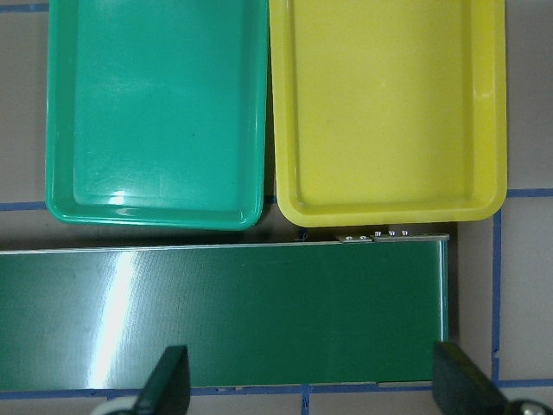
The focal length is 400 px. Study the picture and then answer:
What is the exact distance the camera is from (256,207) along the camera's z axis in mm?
466

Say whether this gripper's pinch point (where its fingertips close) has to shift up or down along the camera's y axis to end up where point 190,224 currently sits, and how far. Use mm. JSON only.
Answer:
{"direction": "up", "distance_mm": 37}

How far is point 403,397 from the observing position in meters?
0.501

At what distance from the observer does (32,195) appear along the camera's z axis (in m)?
0.487

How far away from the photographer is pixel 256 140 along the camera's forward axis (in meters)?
0.464

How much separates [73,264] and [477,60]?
1.680ft

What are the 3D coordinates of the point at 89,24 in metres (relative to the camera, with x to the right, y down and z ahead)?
(-0.229, -0.215, 0.475)

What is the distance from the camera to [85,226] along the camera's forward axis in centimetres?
49.0

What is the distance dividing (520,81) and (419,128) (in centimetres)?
13.4

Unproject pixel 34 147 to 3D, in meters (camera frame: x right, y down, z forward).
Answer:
(-0.300, -0.070, 0.484)

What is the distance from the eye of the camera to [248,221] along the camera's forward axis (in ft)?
1.524

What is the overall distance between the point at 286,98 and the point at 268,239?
169mm

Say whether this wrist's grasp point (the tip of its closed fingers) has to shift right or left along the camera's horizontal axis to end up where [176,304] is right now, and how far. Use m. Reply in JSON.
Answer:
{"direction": "left", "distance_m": 0.123}

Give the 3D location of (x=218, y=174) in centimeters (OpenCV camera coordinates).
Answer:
(-7.7, -3.7, 48.5)

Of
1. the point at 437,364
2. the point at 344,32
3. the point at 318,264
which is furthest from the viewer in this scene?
the point at 344,32

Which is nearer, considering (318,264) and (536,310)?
(318,264)

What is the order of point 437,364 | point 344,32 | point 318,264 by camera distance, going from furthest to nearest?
point 344,32
point 318,264
point 437,364

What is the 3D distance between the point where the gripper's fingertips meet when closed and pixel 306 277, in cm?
26.5

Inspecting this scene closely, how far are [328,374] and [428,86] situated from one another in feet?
1.151

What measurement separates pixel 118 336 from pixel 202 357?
93 millimetres

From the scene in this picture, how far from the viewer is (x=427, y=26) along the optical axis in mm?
475

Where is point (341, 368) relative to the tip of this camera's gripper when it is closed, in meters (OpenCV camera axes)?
(0.053, 0.115, 0.268)

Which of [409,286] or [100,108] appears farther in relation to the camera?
[100,108]

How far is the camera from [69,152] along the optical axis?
0.477 m

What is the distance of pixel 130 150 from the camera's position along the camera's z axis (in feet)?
1.585

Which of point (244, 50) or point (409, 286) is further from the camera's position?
point (244, 50)

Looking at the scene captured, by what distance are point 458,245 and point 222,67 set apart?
359 mm
